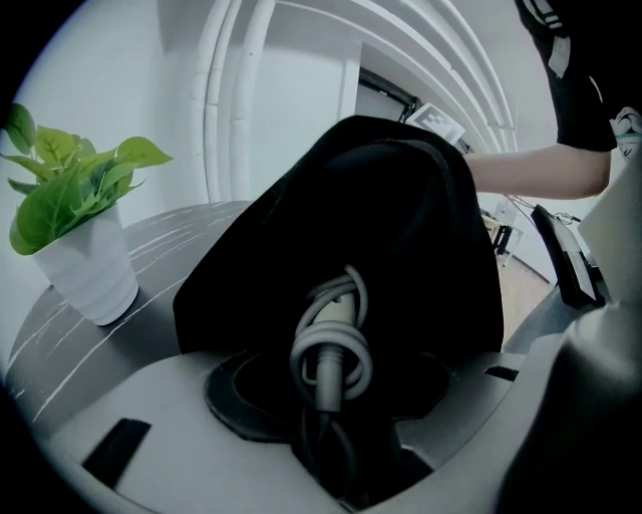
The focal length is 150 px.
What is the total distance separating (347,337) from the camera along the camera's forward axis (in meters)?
0.078

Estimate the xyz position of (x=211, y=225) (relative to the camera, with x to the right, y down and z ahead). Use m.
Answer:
(-0.232, -0.064, 0.268)

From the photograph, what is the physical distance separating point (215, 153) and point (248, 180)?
183 millimetres

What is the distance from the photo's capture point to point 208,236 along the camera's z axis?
22.8 cm

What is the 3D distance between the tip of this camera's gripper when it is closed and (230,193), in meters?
0.706

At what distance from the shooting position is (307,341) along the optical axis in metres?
0.079

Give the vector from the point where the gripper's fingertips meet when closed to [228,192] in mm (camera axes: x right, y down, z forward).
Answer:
(-426, -335, 462)

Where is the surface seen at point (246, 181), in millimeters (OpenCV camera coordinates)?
(-339, -329, 582)

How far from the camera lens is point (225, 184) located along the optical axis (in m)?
0.553

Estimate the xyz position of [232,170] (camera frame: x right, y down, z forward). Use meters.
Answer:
(-0.381, -0.359, 0.526)

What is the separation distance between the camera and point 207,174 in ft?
1.616

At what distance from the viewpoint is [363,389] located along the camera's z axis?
0.070 meters

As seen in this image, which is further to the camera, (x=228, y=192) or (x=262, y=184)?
(x=262, y=184)

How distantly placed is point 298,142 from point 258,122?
8.37 inches

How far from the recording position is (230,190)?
1.863ft

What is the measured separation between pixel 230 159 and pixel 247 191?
0.156 meters

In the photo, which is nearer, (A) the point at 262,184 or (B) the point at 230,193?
(B) the point at 230,193

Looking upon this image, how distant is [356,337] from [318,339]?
2.2 centimetres

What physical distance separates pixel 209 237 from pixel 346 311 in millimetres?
258

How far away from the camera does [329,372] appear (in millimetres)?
71

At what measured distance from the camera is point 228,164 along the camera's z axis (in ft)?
1.677
